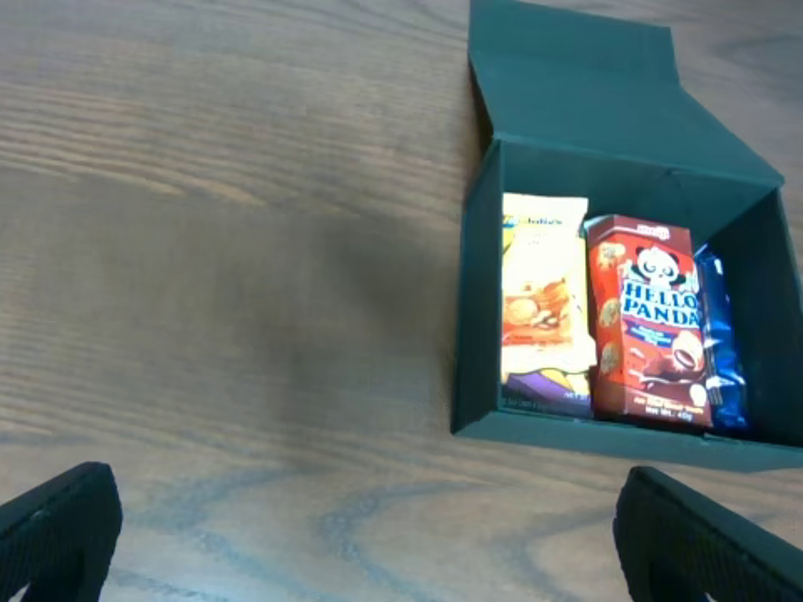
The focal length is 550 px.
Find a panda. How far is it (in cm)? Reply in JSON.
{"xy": [654, 268], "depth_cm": 36.1}
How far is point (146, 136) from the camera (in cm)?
41.8
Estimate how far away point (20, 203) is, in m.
0.39
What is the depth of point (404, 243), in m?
0.40
